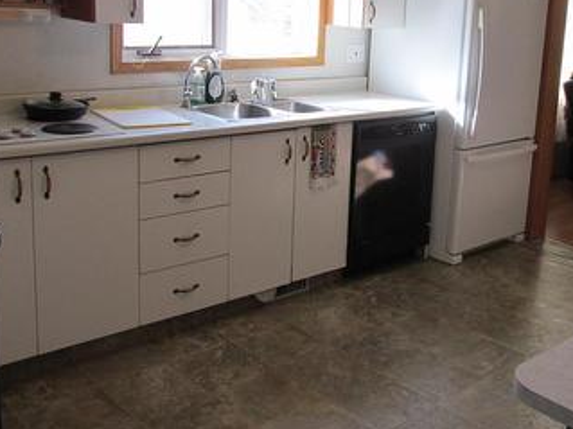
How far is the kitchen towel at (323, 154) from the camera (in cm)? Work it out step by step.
Edges: (324, 126), (323, 189)
True size ≈ 30.4 cm
Apparent size = √((324 - 323)² + (189 - 126)²) = 63 px
Focal length ≈ 770 px
Depth = focal length · true size / apparent size = 770 · 30.4 / 63 = 371.6 cm
